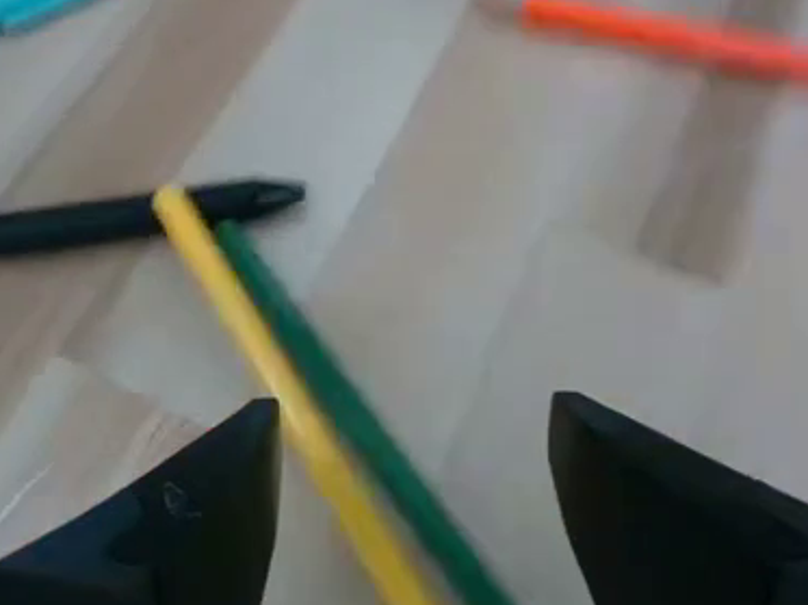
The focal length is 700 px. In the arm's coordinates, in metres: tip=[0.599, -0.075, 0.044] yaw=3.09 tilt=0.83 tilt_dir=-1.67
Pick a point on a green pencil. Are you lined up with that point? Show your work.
Green pencil: pixel (384, 458)
Going straight down, the gripper lands at: (390, 482)
Offset right in the picture ≈ -0.001 m
Offset up in the picture ≈ 0.005 m
Picture right, in the arm's axes = (cos(yaw), sin(yaw)) = (cos(3.09), sin(3.09)) = (-0.999, 0.052)
Picture up, in the arm's axes = (-sin(yaw), cos(yaw)) = (-0.052, -0.999)
Move = offset right × picture right + offset up × picture up = -0.001 × (-0.999, 0.052) + 0.005 × (-0.052, -0.999) = (0.001, -0.005) m
Target = tip + move = (0.599, -0.075) + (0.001, -0.005) = (0.600, -0.080) m
Length of the move = √(0.001² + (-0.005)²) = 0.005 m
Lined up (within 0.02 m)? 0.005 < 0.02, so yes
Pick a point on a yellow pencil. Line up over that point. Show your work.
Yellow pencil: pixel (321, 447)
Going straight down, the gripper lands at: (390, 482)
Offset right in the picture ≈ -0.014 m
Offset up in the picture ≈ 0.006 m
Picture right, in the arm's axes = (cos(yaw), sin(yaw)) = (cos(3.09), sin(3.09)) = (-0.999, 0.052)
Picture up, in the arm's axes = (-sin(yaw), cos(yaw)) = (-0.052, -0.999)
Move = offset right × picture right + offset up × picture up = -0.014 × (-0.999, 0.052) + 0.006 × (-0.052, -0.999) = (0.014, -0.007) m
Target = tip + move = (0.599, -0.075) + (0.014, -0.007) = (0.613, -0.082) m
Length of the move = √(0.014² + (-0.007)²) = 0.016 m
Lined up before the move (within 0.02 m)? 0.016 < 0.02, so yes
